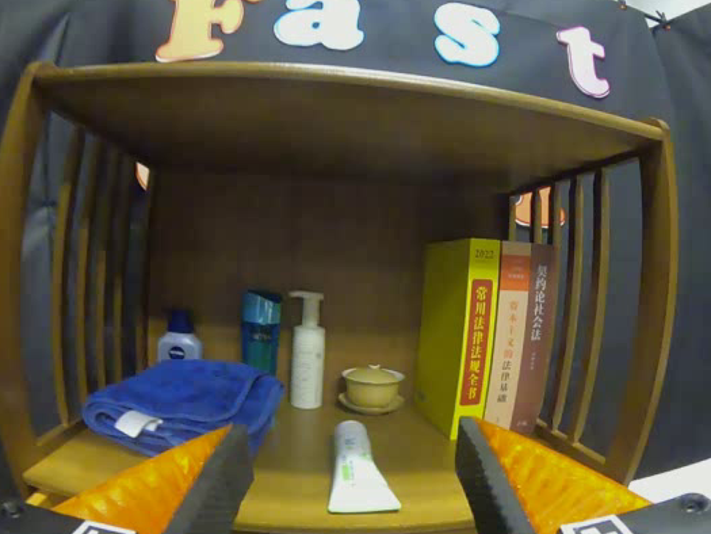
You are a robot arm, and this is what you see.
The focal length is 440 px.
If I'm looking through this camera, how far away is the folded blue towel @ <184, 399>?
40 cm
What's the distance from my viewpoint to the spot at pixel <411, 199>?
63 cm
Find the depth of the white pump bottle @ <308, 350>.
58 cm
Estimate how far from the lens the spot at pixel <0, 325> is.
26 cm
